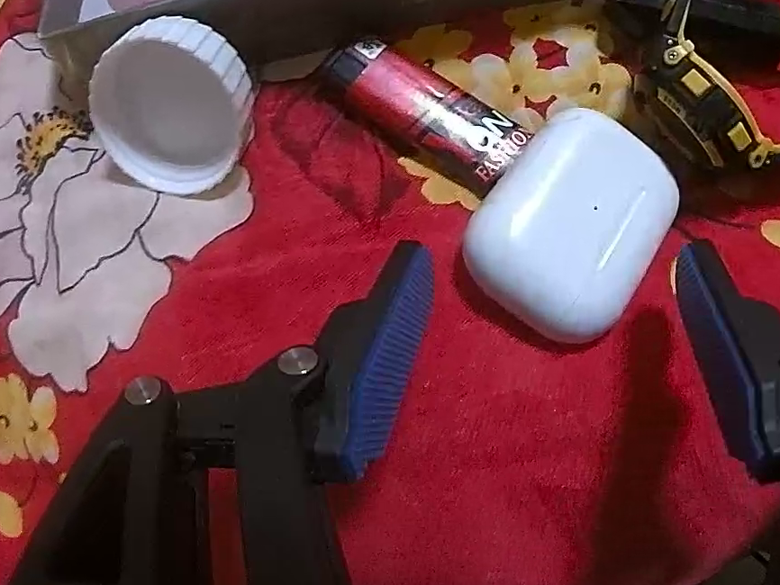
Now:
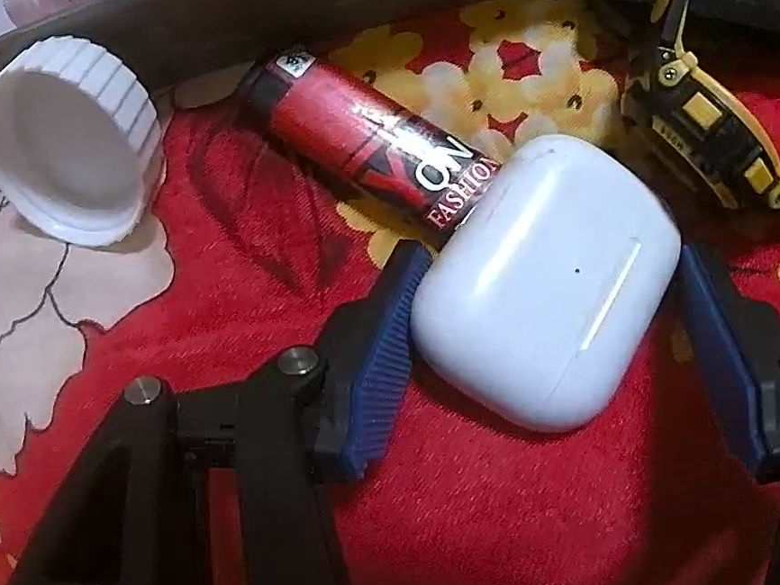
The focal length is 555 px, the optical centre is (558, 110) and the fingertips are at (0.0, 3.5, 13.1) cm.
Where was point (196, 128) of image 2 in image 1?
[280, 96]
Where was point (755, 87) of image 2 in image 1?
[744, 80]
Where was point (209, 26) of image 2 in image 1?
[292, 18]
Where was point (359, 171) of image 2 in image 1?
[421, 133]
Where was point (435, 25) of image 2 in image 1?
[482, 25]
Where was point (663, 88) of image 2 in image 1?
[667, 66]
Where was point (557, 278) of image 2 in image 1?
[579, 213]
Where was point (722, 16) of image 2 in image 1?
[716, 18]
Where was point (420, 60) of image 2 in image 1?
[469, 52]
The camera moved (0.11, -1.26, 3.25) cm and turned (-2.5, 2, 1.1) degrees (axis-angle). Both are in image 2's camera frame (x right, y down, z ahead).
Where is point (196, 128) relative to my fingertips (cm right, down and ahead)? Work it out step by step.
Match in image 1: (280, 96)
Lens distortion: too large to triangulate
Estimated depth ≈ 11.8 cm
Right of the camera ≈ -9.1 cm
Down from the camera ≈ 0.4 cm
From the fingertips = (right, down, depth) − fingertips = (-9.1, 0.4, 11.8) − (0.0, 3.5, 13.1) = (-9.1, -3.1, -1.3) cm
Would closing now pinch that exact spot? no
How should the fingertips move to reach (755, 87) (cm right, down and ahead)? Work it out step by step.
Match in image 1: (744, 80)
Lens distortion: small
Corrected for the turn = (744, 80) rotated by (2.5, -2, -1.1) degrees = (722, 53)
Shift in y = 53 − 87 = -34 px
Pixels from centre = 53 − 110 = -57 px
Depth = (focal length × move down − pixels from centre × move ahead) / shift = (555 × (-1.26) − (-57) × 3.25) / (-34) = (-699.3 − (-185.25)) / (-34) = -514.05 / (-34) = 15.1 cm
Right of the camera ≈ 5.6 cm
Down from the camera ≈ -0.6 cm
From the fingertips = (right, down, depth) − fingertips = (5.6, -0.6, 15.1) − (0.0, 3.5, 13.1) = (5.6, -4.1, 2.0) cm
Would closing now pinch that exact spot? no
